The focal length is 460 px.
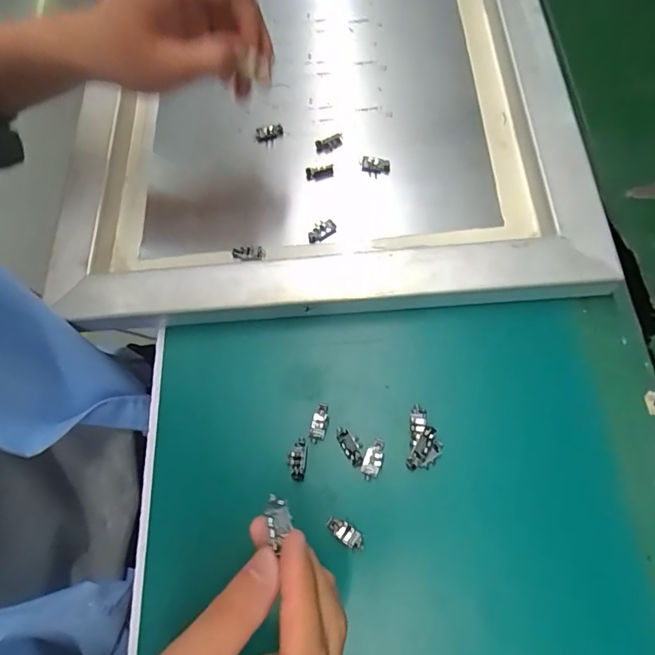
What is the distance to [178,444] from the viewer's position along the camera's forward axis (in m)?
0.357

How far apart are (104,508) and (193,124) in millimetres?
361

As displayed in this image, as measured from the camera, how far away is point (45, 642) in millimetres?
315

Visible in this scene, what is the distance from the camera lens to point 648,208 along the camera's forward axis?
0.364 meters

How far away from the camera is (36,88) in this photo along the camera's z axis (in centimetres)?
34.0

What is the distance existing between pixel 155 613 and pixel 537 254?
14.70 inches

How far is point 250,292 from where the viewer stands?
33.4 centimetres

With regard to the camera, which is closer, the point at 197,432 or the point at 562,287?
the point at 562,287

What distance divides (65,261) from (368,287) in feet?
0.797

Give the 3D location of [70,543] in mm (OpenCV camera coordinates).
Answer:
(-193, 162, 348)

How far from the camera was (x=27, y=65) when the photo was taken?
328 millimetres

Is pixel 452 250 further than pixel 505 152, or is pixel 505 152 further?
pixel 505 152

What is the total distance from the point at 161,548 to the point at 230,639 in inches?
7.40

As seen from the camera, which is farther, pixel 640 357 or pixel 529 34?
pixel 529 34

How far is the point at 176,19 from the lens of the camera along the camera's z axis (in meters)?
0.298

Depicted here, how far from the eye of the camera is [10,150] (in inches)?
14.10

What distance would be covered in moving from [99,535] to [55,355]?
0.494ft

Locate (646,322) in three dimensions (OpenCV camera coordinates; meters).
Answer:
(0.230, -0.004, 0.334)

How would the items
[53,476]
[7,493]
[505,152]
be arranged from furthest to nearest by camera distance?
[505,152] → [53,476] → [7,493]

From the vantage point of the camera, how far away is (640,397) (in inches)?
12.16

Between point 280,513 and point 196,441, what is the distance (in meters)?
0.162

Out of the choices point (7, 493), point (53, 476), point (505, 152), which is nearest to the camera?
point (7, 493)

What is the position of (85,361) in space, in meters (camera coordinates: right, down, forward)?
(-0.185, 0.026, 0.355)
